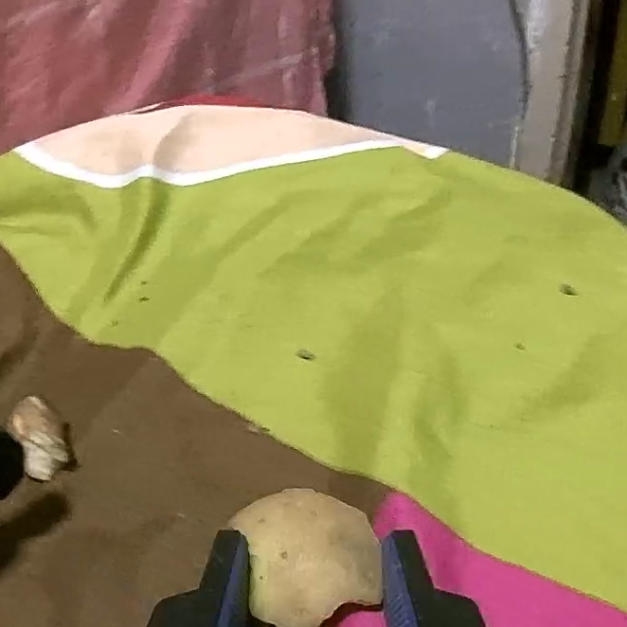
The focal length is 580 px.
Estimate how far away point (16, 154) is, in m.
0.251
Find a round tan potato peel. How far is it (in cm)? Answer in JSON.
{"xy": [314, 553], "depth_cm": 11.2}
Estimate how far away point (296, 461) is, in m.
0.156
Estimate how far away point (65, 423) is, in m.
0.168
